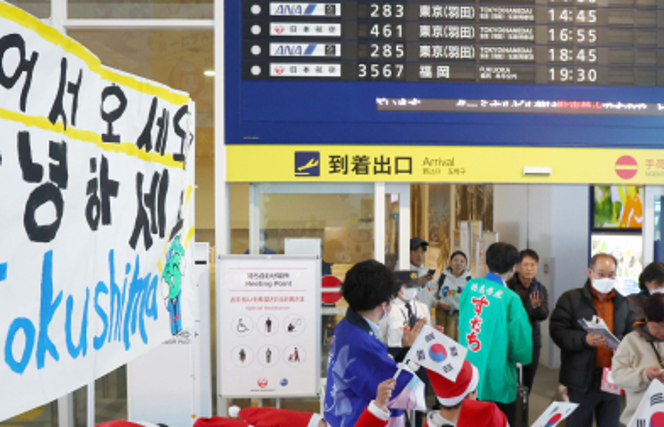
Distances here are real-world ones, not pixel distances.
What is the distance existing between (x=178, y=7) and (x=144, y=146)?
3.19 m

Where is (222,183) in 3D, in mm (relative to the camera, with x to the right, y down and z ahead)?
(-762, -204, 5135)

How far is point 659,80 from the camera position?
513 cm

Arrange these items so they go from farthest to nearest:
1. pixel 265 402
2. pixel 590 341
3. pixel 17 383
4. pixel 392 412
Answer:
pixel 265 402, pixel 590 341, pixel 392 412, pixel 17 383

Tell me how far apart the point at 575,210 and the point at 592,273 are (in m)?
3.60

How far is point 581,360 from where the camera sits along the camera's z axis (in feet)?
14.8

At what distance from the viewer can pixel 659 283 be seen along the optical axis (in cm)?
461

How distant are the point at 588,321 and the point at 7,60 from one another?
3.73 metres

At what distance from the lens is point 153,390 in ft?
15.7

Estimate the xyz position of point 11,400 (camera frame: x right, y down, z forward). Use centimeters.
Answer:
(-77, 45, 175)

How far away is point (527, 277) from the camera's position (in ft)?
18.0

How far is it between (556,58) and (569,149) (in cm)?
64

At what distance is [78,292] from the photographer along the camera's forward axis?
2131 mm

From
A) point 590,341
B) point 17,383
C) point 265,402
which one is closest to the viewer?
point 17,383

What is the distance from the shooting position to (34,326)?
6.20 feet

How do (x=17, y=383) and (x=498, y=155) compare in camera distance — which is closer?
(x=17, y=383)

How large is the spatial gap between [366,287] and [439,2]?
2675mm

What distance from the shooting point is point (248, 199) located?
17.2 feet

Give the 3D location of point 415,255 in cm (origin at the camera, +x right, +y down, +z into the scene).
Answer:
(71, 35, 610)

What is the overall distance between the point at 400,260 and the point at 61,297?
11.5 ft

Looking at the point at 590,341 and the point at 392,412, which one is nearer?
the point at 392,412

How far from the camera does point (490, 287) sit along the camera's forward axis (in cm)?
469

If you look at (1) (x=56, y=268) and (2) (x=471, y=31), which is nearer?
(1) (x=56, y=268)
